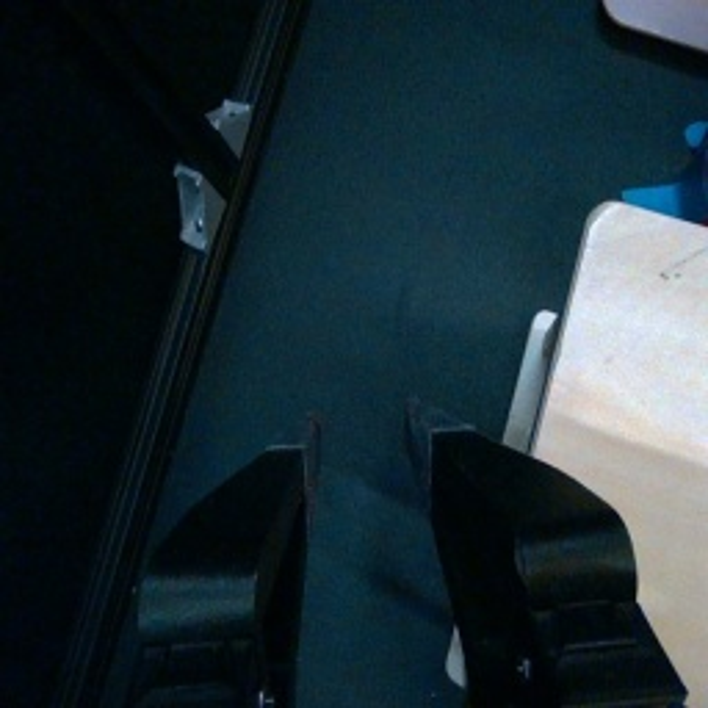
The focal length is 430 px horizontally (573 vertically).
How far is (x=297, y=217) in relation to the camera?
0.989ft

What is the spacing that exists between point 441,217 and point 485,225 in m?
0.028

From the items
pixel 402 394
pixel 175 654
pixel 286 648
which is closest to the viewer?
pixel 175 654

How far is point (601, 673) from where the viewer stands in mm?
64

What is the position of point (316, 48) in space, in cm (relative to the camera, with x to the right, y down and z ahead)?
(-2.8, -17.1, 31.8)

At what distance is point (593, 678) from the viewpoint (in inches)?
2.51

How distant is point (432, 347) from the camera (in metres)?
0.267

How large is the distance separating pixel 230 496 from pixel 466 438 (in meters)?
0.059

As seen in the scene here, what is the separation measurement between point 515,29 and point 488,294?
0.139 meters

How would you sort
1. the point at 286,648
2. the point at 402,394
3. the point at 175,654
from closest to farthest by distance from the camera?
the point at 175,654, the point at 286,648, the point at 402,394

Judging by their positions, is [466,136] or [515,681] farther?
[466,136]

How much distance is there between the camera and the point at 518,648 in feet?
0.250

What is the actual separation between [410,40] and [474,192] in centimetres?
9.9

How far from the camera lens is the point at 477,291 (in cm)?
26.6

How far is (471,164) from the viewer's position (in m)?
0.279

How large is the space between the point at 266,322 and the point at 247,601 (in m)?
0.235

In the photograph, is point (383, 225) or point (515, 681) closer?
point (515, 681)

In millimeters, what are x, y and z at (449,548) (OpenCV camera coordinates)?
(25, 38, 114)

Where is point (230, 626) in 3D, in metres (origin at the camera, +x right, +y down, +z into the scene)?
(-0.020, 0.033, 0.069)

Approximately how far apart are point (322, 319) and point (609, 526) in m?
0.226

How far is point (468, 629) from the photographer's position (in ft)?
0.337

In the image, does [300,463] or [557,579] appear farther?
[300,463]

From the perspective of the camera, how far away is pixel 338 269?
289 millimetres
